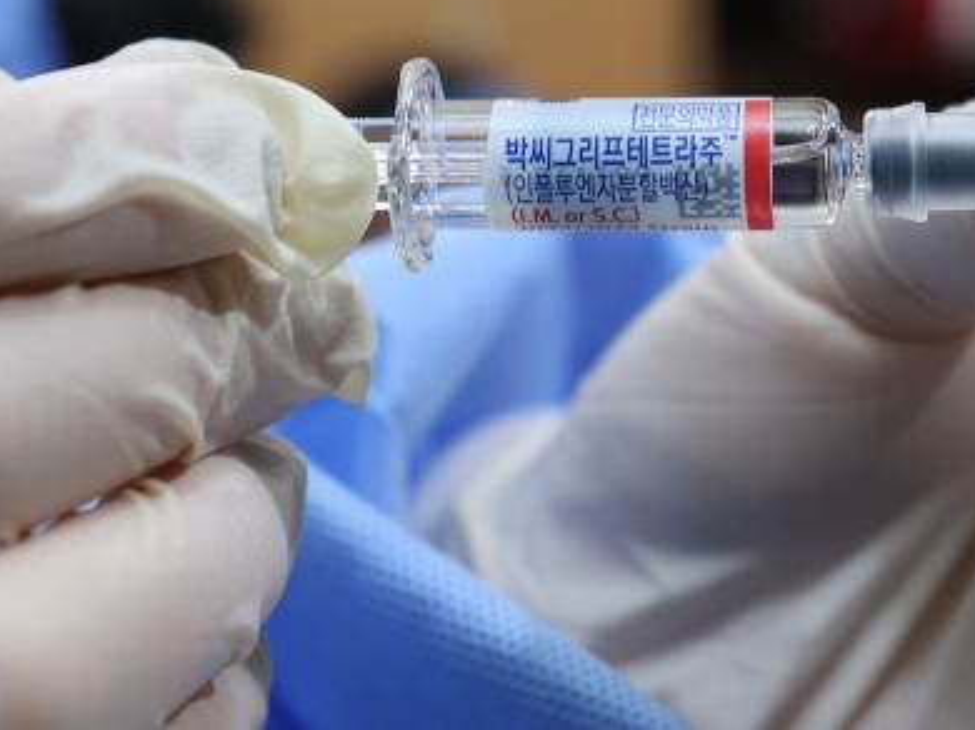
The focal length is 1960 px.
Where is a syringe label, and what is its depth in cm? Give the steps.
Position in the image: (628, 166)
Edges: (486, 166), (768, 163)
Span in the image = √((768 − 486)² + (166 − 163)²) = 282 px
Physical span ≈ 2.4 cm
Distance = focal length × physical span ÷ span in the image = 1960 × 2.4 ÷ 282 = 16.7 cm
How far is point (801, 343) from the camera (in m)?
0.19
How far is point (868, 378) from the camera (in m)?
0.18
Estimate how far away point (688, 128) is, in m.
0.17
